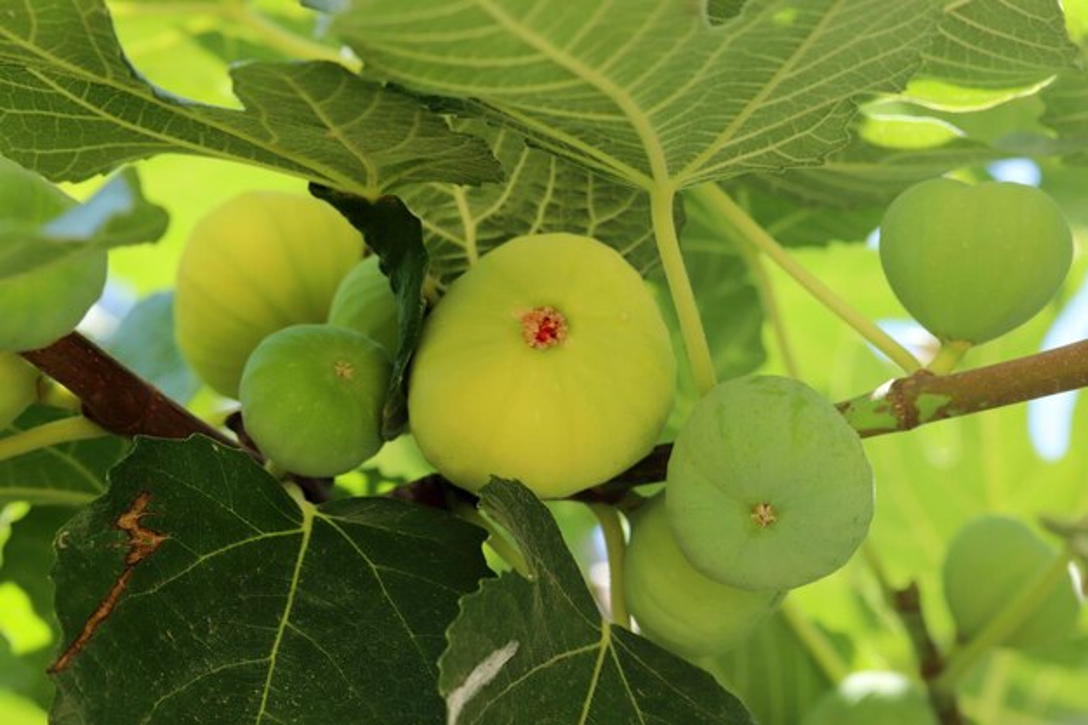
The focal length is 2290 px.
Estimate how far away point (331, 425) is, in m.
0.426
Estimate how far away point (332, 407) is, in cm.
42.6
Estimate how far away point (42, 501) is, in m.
0.494
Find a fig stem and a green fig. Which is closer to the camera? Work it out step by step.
Fig stem: pixel (803, 275), depth: about 46.2 cm
Green fig: pixel (769, 485), depth: about 38.9 cm
Comparison: 38.9 < 46.2
Closer to the camera: green fig
